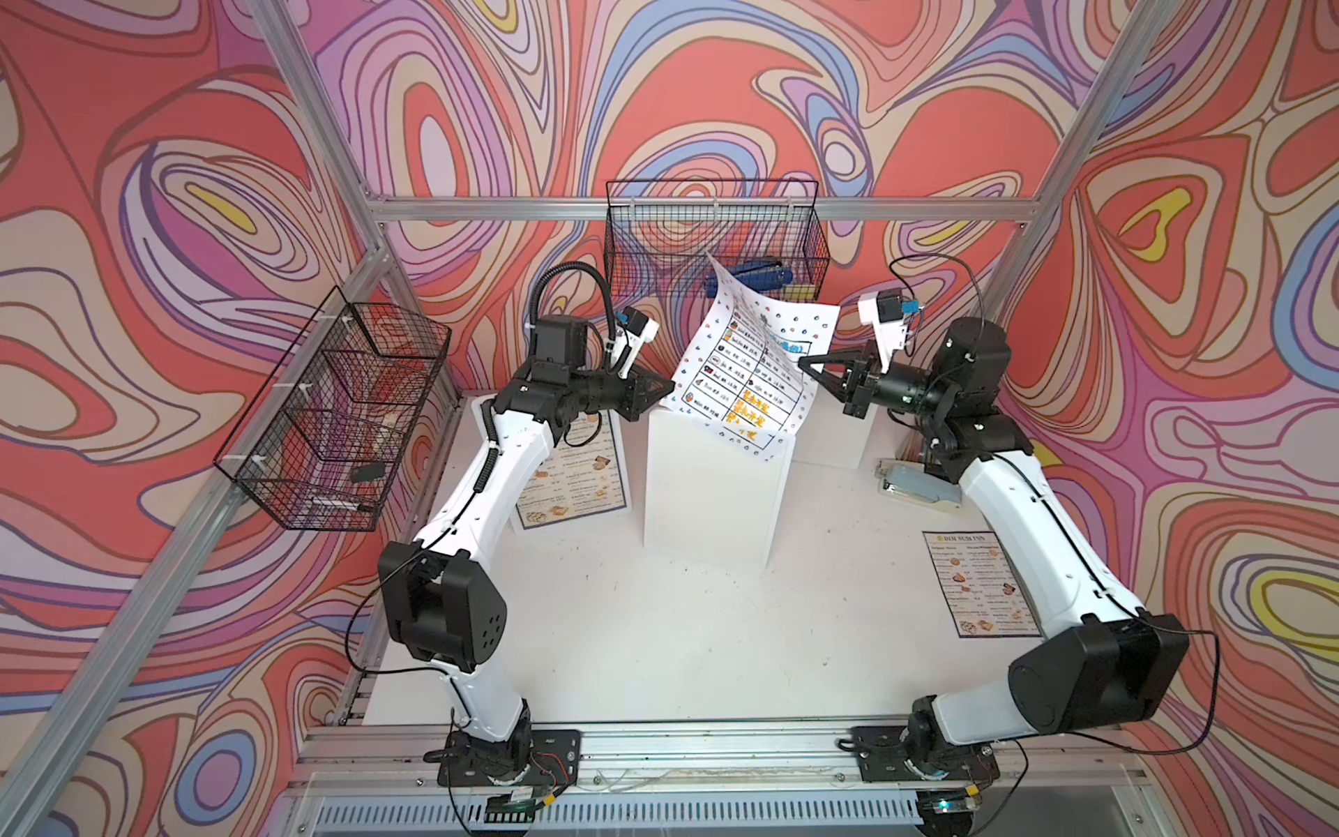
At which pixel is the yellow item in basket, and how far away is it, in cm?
(796, 290), 85.6 cm
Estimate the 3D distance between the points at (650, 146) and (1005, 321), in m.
0.776
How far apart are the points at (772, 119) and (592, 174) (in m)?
0.313
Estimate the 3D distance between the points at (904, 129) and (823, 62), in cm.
17.5
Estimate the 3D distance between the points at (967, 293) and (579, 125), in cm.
82.9
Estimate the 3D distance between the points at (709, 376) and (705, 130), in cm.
41.5
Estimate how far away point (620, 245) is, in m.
0.991
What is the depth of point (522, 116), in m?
0.821
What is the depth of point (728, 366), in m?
0.781
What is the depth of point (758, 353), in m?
0.762
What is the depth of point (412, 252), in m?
0.984
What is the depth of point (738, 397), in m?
0.773
